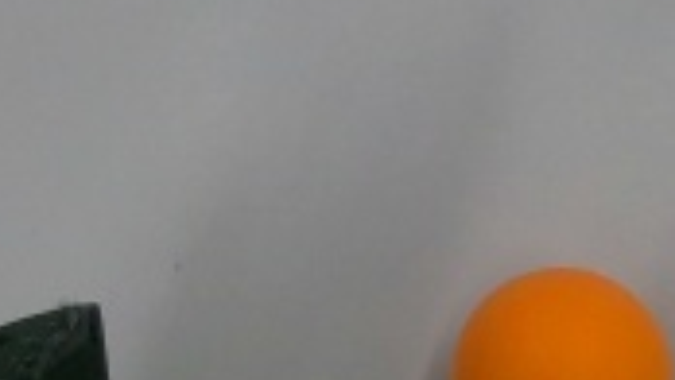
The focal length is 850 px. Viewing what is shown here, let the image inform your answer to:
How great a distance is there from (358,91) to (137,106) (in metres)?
0.06

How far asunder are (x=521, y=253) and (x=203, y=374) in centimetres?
7.8

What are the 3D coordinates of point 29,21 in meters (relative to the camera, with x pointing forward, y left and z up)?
(0.265, 0.088, 0.048)

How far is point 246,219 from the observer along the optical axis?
21.2cm

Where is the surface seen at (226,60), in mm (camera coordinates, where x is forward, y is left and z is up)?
(237, 29, 34)

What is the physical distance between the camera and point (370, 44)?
0.23 meters

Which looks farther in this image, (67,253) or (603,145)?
(67,253)

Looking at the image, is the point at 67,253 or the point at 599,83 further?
the point at 67,253

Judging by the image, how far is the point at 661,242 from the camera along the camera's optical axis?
179 millimetres

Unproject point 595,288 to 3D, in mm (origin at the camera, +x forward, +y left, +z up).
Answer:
(145, -46, -18)

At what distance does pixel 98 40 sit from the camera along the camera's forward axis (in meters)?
0.25

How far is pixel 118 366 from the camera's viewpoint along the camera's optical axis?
0.20 meters

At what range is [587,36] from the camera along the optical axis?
20.9 centimetres

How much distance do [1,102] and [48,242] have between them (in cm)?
5.0

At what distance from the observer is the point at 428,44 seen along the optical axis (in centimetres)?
22.1

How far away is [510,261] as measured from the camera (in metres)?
0.19

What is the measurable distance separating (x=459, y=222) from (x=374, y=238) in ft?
0.07

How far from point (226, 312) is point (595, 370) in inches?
3.76

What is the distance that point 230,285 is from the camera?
0.673 ft

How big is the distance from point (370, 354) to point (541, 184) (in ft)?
0.18
